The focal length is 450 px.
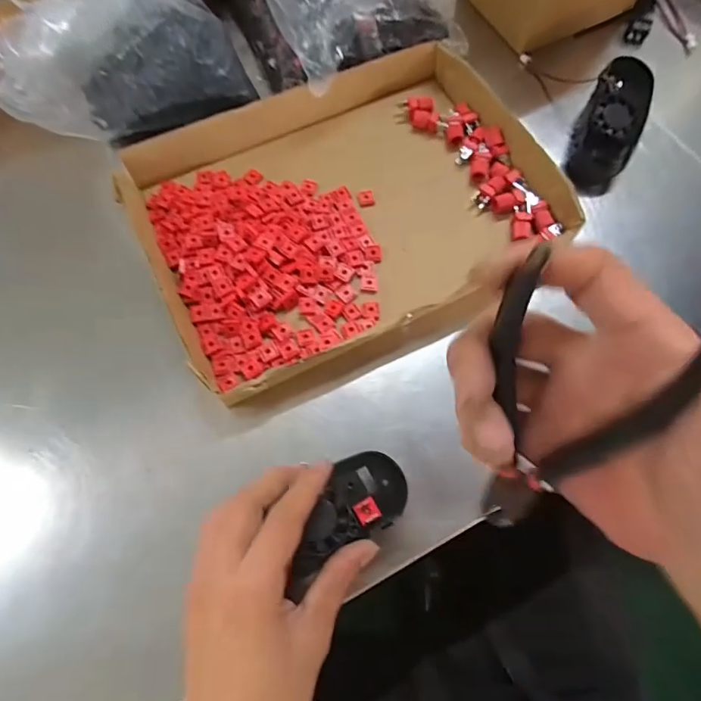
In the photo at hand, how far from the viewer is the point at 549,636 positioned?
434 mm

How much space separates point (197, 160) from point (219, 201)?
0.186 feet

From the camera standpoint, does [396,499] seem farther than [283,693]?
Yes

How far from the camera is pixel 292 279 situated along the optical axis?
35.2 cm

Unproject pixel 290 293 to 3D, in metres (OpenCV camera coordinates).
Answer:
(-0.047, -0.044, 0.349)

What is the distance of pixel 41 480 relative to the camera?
1.958 feet

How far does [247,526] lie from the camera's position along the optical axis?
0.24 m

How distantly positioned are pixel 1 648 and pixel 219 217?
1.920 ft

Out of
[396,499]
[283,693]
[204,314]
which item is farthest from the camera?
[204,314]

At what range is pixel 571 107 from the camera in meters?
0.42

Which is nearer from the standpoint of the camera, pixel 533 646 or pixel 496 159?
pixel 496 159

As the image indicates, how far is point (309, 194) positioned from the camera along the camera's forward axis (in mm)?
391

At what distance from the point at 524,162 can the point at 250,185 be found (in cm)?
23.5

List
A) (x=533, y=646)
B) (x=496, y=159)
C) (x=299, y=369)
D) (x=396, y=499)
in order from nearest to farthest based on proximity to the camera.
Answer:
(x=396, y=499) < (x=299, y=369) < (x=496, y=159) < (x=533, y=646)

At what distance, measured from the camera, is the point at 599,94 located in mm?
395

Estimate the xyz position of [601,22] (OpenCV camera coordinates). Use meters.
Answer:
(0.257, -0.336, 0.462)

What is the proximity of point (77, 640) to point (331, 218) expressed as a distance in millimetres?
664

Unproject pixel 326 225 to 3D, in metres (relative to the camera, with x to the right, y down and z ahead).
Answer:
(-0.020, -0.103, 0.375)

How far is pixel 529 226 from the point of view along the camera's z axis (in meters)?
0.36

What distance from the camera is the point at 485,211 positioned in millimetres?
382

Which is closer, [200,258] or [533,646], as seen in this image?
[200,258]

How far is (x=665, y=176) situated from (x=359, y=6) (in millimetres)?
312

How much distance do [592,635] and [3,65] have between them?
0.65 meters
